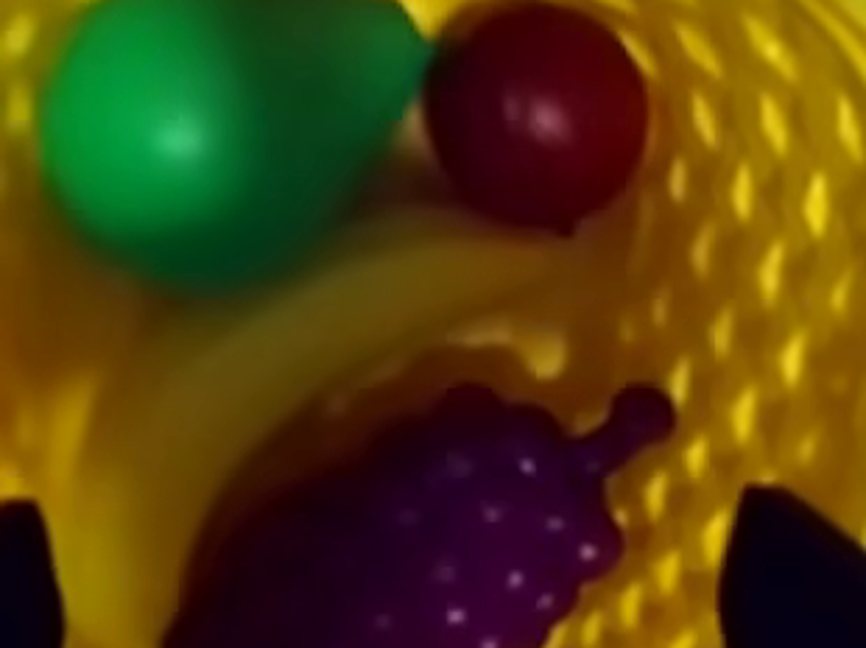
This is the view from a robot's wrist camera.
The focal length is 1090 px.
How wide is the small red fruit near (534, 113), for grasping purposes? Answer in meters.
Roughly 0.045 m.
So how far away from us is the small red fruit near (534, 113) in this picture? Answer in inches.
The camera is 8.3 in from the small red fruit near (534, 113).
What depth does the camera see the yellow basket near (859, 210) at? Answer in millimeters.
The camera is 188 mm from the yellow basket near (859, 210).
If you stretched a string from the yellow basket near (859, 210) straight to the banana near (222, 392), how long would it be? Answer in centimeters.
Around 13.3 cm, point to point.
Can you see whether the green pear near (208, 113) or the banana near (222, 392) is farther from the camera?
Probably the banana.
